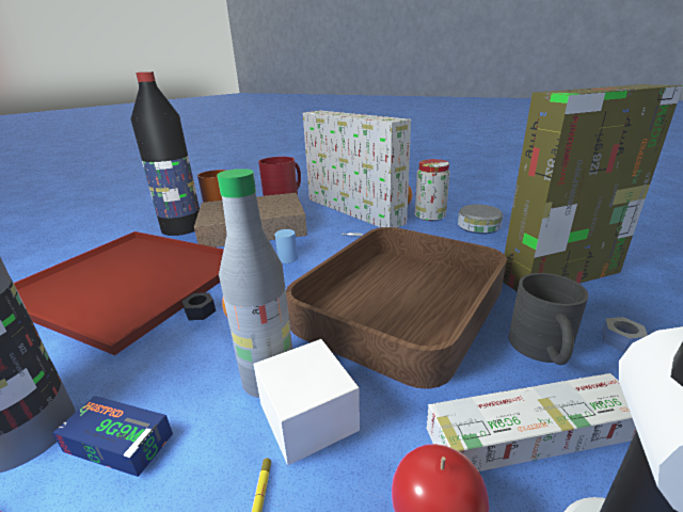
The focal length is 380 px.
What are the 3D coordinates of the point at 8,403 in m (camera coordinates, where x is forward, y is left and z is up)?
(0.319, 0.280, -0.124)

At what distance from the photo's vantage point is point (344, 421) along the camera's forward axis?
1.127 ft

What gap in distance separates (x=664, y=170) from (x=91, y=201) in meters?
1.63

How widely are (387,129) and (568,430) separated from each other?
1.798ft

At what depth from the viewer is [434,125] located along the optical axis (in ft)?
6.70

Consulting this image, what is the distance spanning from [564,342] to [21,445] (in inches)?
20.16

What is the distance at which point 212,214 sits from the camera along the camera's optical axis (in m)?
0.77

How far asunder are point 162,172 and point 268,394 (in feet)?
1.89

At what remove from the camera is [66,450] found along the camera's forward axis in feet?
1.14

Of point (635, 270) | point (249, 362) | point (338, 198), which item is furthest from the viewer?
point (338, 198)

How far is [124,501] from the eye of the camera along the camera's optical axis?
30.8 centimetres

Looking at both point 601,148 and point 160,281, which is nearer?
point 601,148

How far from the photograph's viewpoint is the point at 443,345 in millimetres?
386

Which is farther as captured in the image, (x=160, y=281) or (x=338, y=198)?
(x=338, y=198)

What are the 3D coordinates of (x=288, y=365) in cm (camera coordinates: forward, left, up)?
(36.2, 5.0, -10.4)

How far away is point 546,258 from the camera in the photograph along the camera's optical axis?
0.53 meters

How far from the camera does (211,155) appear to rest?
5.080 ft

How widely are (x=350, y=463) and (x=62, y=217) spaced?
963 mm

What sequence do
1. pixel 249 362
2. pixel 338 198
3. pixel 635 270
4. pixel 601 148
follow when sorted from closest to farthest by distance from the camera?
1. pixel 249 362
2. pixel 601 148
3. pixel 635 270
4. pixel 338 198

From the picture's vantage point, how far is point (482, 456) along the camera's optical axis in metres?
0.31

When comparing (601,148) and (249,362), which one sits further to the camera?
(601,148)

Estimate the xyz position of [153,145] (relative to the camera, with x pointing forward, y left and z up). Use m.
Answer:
(0.720, 0.356, 0.209)

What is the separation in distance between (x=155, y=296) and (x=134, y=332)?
10.4 cm
